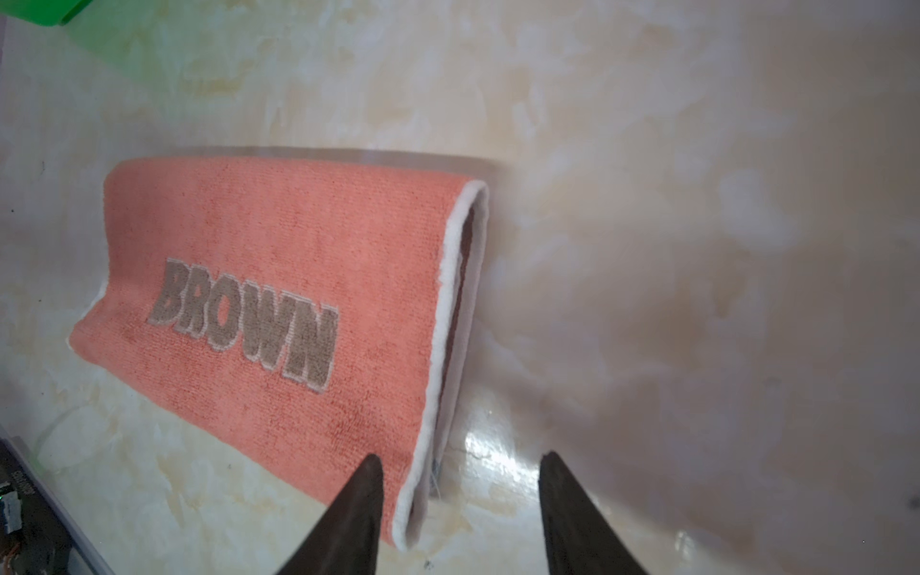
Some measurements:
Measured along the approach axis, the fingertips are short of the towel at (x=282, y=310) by 8 cm.
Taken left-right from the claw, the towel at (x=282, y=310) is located 8 cm left.
